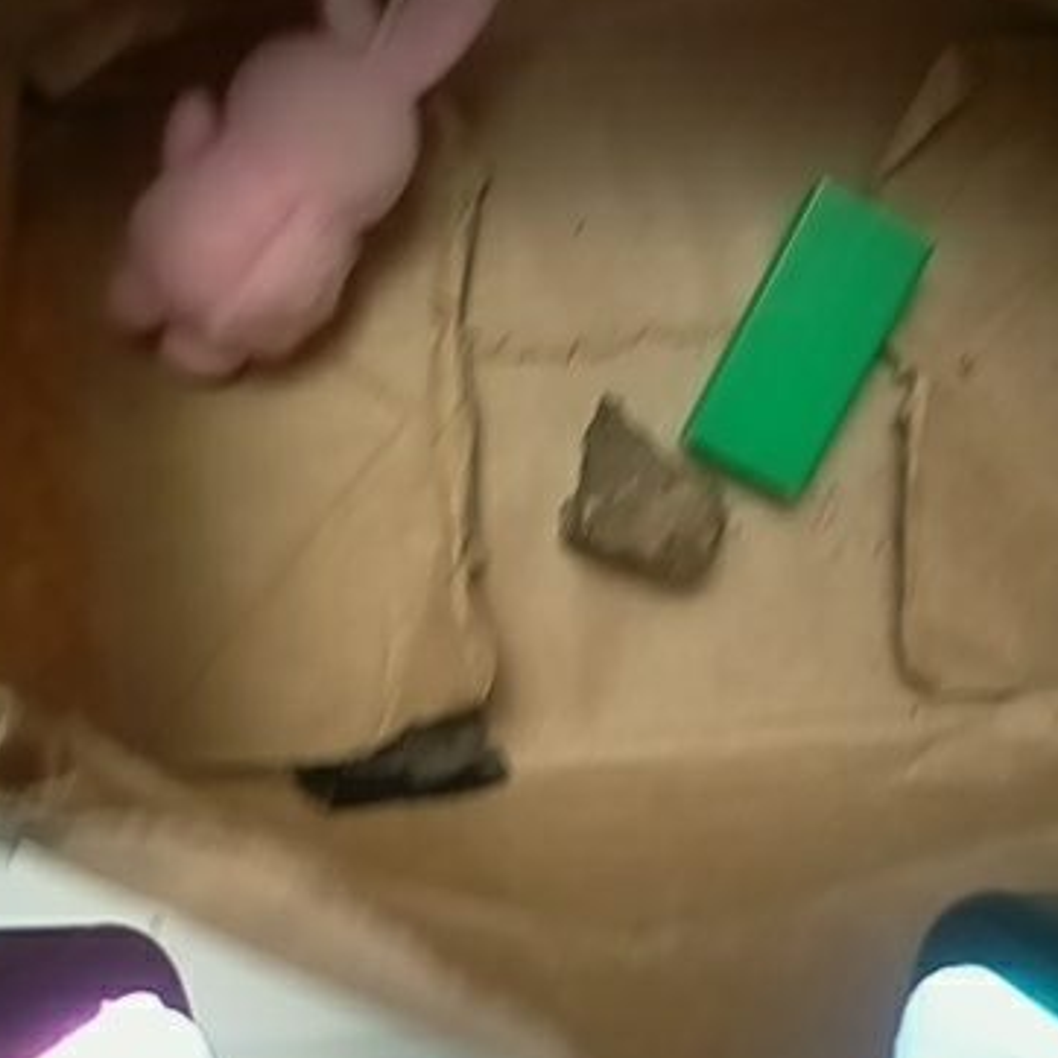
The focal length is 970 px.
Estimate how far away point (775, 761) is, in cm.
21.6
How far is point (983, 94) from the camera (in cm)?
20.7
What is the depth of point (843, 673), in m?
0.22
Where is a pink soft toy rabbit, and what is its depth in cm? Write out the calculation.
Pixel: (284, 168)
Opposite edges: (208, 91), (403, 191)
Apparent span = √((403 − 208)² + (191 − 91)²) = 219 px
True span ≈ 4.3 cm
Depth = focal length × true span ÷ apparent span = 970 × 4.3 ÷ 219 = 19.0 cm
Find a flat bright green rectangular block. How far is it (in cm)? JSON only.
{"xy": [808, 334], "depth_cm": 20.6}
